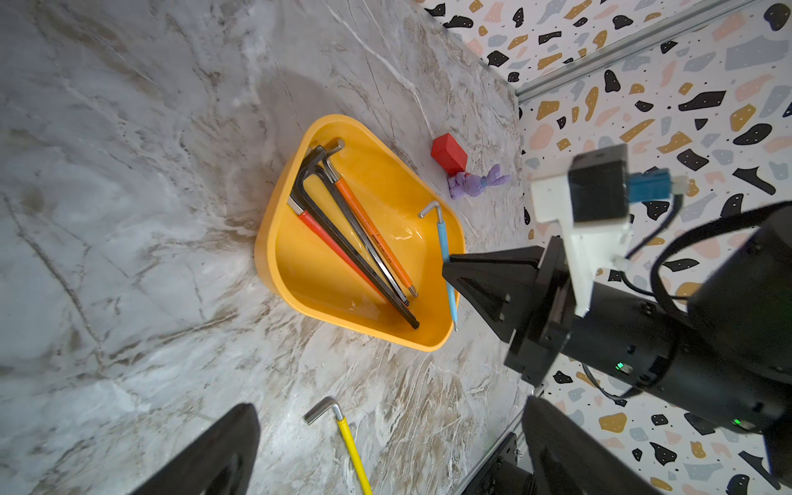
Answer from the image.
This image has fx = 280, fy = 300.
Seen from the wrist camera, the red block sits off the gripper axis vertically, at 2.8 centimeters up.
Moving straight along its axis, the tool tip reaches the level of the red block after 36.9 centimeters.
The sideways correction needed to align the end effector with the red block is 8.6 centimeters to the right.
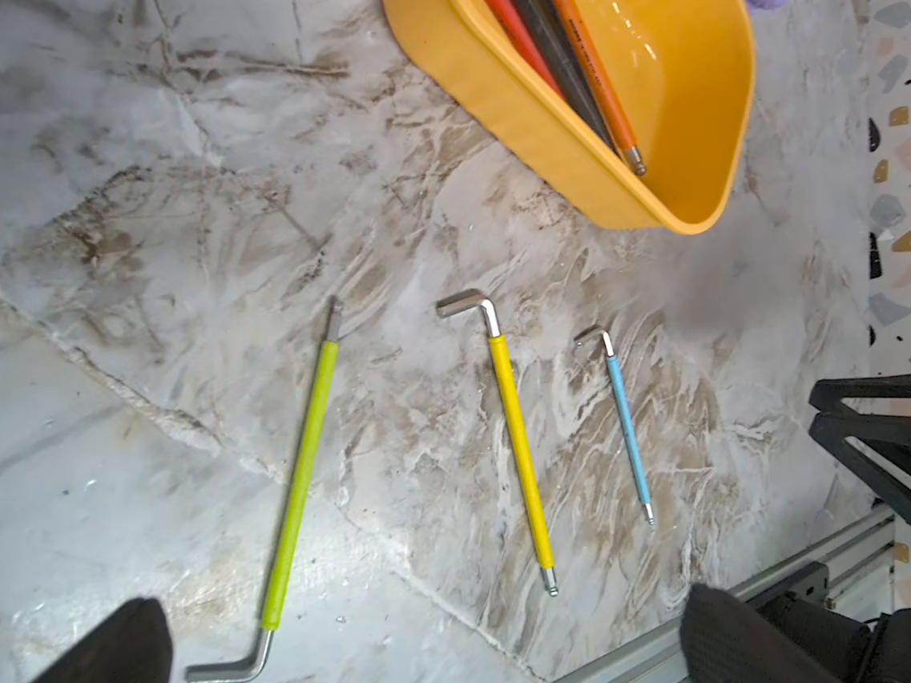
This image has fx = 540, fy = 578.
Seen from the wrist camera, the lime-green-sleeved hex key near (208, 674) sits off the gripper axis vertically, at 14.2 centimeters down.
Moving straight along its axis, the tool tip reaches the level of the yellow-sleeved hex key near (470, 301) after 20.9 centimeters.
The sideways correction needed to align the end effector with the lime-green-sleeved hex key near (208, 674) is 9.3 centimeters to the left.
